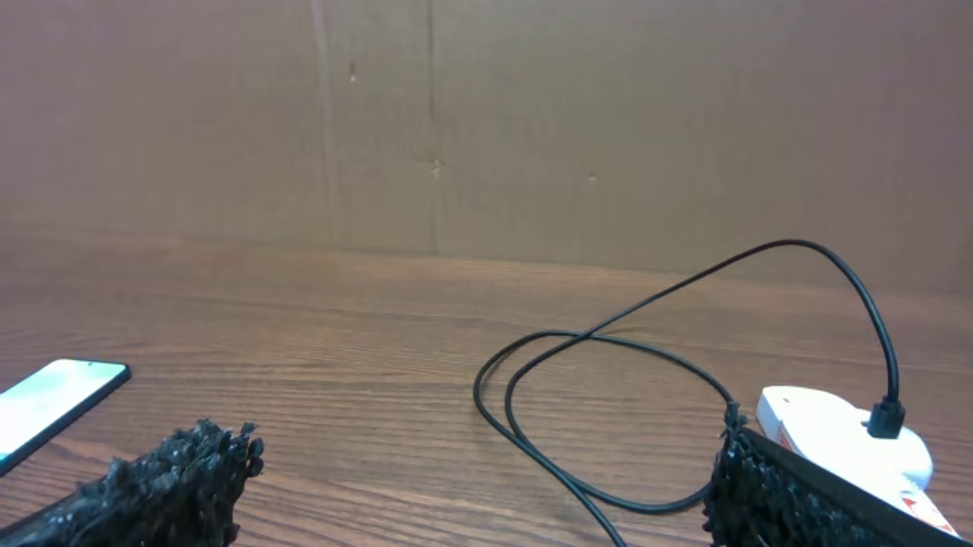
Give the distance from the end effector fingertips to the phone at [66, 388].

447mm

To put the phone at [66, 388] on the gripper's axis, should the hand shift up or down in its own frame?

down

